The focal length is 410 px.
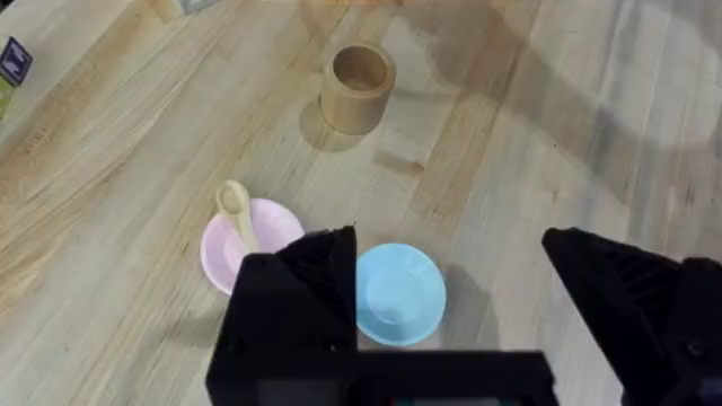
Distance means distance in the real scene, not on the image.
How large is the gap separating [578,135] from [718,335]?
347 millimetres

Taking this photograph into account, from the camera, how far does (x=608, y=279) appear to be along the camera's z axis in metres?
0.13

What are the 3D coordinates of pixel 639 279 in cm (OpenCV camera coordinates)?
(8.7, 2.2, 12.7)

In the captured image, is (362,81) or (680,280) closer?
(680,280)

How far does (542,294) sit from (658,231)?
0.456 ft

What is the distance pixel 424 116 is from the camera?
0.39 meters

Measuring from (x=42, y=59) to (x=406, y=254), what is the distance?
0.36 metres

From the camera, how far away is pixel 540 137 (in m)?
0.40

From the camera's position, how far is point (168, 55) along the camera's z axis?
0.38 m

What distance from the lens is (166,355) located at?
29.3 cm

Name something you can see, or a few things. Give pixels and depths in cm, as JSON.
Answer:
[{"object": "pink plate", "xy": [274, 226], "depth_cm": 32.9}]

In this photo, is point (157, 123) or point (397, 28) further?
point (397, 28)

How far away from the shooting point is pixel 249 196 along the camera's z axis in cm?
32.5

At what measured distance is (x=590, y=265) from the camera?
0.14 metres

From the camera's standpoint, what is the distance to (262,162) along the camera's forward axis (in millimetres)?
354

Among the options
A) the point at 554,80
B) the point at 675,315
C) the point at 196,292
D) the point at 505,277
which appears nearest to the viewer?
the point at 675,315

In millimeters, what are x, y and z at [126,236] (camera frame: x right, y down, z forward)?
(-179, 23, 318)

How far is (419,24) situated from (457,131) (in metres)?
0.13
